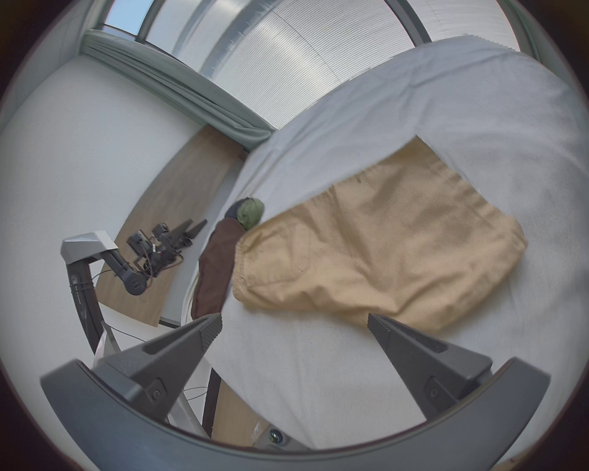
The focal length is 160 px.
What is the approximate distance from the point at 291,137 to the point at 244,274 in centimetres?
70.5

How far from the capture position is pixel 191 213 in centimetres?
90.6

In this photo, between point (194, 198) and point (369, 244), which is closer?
point (369, 244)

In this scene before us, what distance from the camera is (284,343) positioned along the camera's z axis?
0.236m

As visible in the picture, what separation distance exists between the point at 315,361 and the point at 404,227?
0.222 meters

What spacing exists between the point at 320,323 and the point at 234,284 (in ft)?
0.714

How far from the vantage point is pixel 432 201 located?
17.1 cm

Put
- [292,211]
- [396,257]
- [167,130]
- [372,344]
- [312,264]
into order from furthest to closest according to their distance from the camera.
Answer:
1. [167,130]
2. [292,211]
3. [312,264]
4. [396,257]
5. [372,344]

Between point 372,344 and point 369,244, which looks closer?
point 372,344

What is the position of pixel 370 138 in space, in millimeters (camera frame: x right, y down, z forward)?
(180, -230, 316)

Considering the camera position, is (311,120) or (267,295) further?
(311,120)

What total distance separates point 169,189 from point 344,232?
1079 millimetres

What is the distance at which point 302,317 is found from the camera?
0.240 metres

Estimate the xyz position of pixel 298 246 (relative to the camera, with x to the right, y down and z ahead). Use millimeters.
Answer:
(9, 18, 295)

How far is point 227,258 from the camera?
1.574 ft

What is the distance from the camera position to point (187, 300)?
0.662 metres

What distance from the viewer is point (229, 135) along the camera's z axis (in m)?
1.116

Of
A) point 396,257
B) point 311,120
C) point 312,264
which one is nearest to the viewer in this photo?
point 396,257

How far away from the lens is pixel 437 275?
13.6 centimetres

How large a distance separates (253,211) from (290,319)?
1.205 feet

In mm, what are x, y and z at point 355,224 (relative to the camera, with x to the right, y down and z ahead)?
(96, -17, 237)

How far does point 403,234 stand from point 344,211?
0.103 meters

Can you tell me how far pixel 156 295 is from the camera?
0.662m
